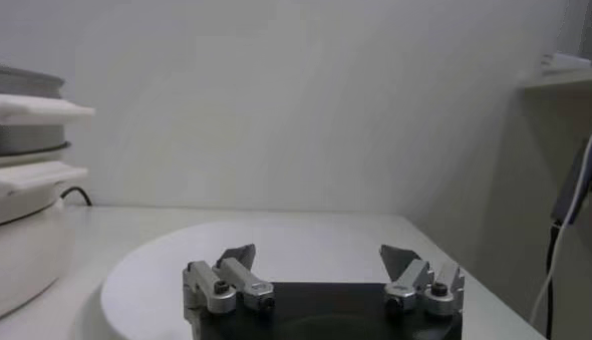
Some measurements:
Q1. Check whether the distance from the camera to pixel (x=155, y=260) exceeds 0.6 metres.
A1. No

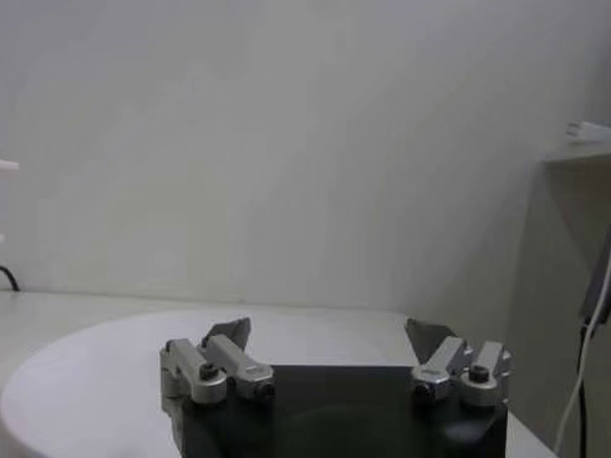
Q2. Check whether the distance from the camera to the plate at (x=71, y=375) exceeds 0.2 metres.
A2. Yes

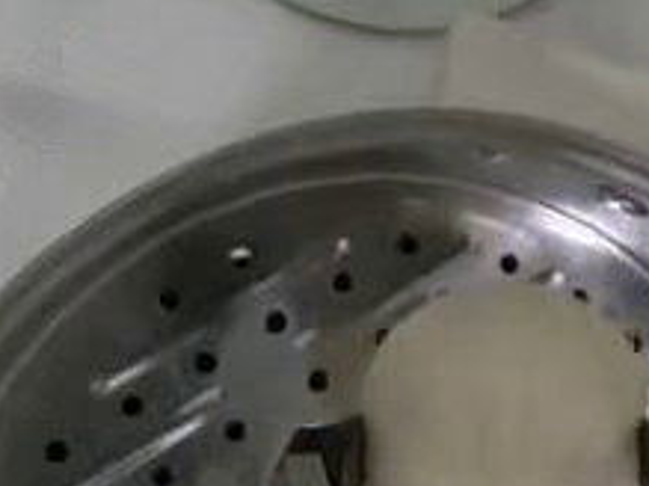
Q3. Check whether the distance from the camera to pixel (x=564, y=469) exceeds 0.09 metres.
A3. Yes

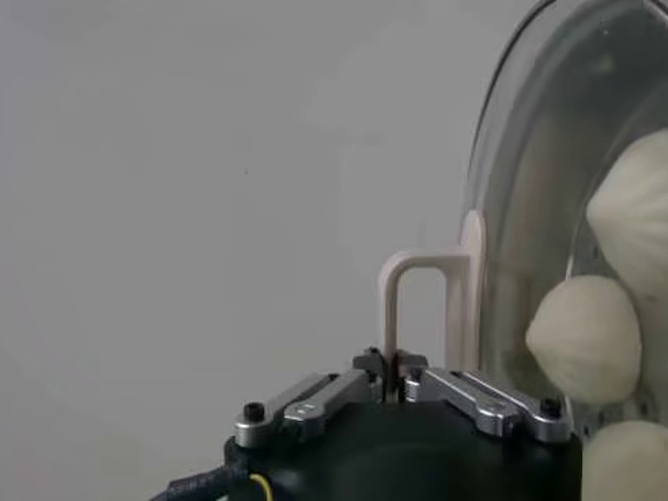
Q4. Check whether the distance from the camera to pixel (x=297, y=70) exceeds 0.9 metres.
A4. No

